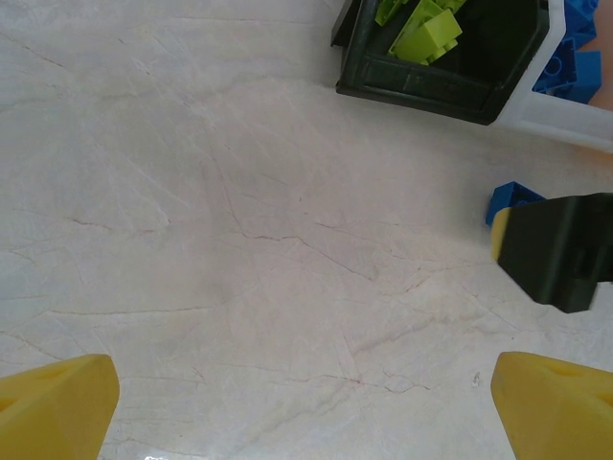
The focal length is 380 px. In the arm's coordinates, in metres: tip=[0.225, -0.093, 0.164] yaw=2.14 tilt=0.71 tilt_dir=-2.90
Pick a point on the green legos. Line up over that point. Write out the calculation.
Green legos: at (421, 29)
Going straight down, the gripper lands at: (238, 337)
Gap right in the picture ~ 0.108 m
Gap up in the picture ~ 0.197 m
Picture right, in the arm's axes = (cos(yaw), sin(yaw)) = (cos(2.14), sin(2.14)) = (-0.539, 0.842)
Picture up, in the arm's axes = (-sin(yaw), cos(yaw)) = (-0.842, -0.539)
Move = gap right * picture right + gap up * picture up = 0.108 * (-0.539, 0.842) + 0.197 * (-0.842, -0.539) = (-0.224, -0.015) m
Target = tip + move = (0.225, -0.093) + (-0.224, -0.015) = (0.001, -0.108) m
Length of the move = sqrt((-0.224)**2 + (-0.015)**2) = 0.225 m
Lined up before the move (within 0.02 m)? 0.225 >= 0.02, so no
